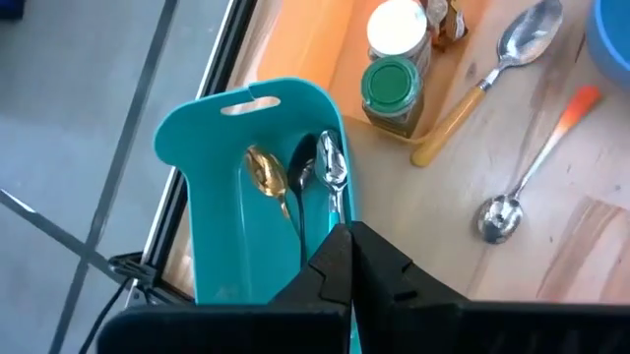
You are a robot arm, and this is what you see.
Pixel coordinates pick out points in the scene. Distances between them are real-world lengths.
The distance of the spot at pixel 52,300 from the spot at pixel 36,98 is about 1.1 meters.
The distance of the green bin at 227,198 from the spot at pixel 297,136 is about 0.1 meters.
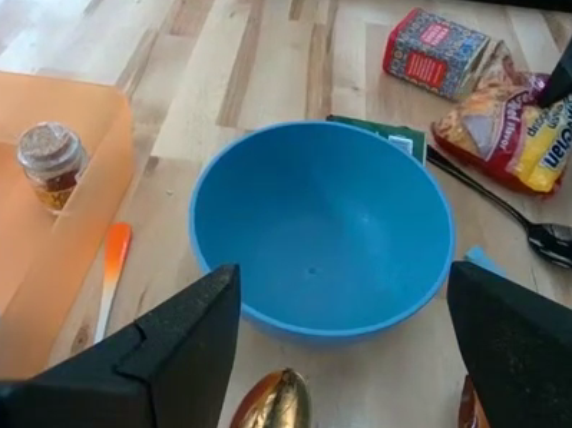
The distance of the dark spoon at 559,238 from the spot at pixel 531,335 is about 0.3 meters.
The distance of the spot at pixel 122,26 from the spot at pixel 59,276 is about 0.3 meters.
